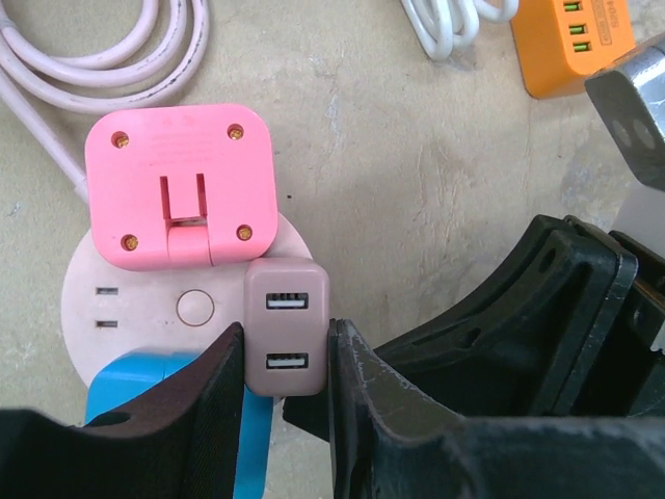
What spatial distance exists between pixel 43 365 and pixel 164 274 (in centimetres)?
7.4

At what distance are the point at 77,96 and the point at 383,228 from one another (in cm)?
15.5

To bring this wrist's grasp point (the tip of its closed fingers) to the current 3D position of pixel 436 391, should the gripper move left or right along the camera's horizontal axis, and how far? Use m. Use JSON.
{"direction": "right", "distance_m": 0.046}

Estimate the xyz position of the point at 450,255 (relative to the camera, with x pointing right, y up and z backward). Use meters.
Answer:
(0.063, -0.003, -0.241)

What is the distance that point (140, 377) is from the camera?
15.3cm

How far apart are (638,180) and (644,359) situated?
64 mm

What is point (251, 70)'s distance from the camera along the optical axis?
21.7cm

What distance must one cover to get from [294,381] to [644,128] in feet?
0.394

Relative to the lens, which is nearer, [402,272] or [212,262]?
[212,262]

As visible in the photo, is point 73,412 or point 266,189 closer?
point 266,189

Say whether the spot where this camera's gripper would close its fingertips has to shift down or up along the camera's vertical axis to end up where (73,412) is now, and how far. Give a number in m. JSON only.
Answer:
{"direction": "down", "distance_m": 0.044}

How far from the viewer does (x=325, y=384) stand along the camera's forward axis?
0.444 feet

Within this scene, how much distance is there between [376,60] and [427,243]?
3.94 inches

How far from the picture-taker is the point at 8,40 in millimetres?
187

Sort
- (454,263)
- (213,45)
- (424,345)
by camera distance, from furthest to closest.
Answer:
(454,263) > (213,45) > (424,345)

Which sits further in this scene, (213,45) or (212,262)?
(213,45)

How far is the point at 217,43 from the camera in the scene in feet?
0.700

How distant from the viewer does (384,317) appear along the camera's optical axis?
0.750 feet

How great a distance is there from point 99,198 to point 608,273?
0.158 meters

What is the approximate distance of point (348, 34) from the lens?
23.3cm

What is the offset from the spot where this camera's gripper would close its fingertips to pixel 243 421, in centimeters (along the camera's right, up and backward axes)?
(-1.8, -3.4, -0.6)

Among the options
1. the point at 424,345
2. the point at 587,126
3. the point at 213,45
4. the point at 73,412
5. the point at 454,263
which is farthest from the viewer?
the point at 587,126

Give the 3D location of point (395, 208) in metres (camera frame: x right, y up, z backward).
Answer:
(0.032, 0.021, -0.234)

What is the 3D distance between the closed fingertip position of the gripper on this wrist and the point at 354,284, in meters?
0.081

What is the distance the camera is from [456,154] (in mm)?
246

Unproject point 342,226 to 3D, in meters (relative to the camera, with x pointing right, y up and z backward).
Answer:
(0.005, 0.012, -0.225)

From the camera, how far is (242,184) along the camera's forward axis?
15.7cm
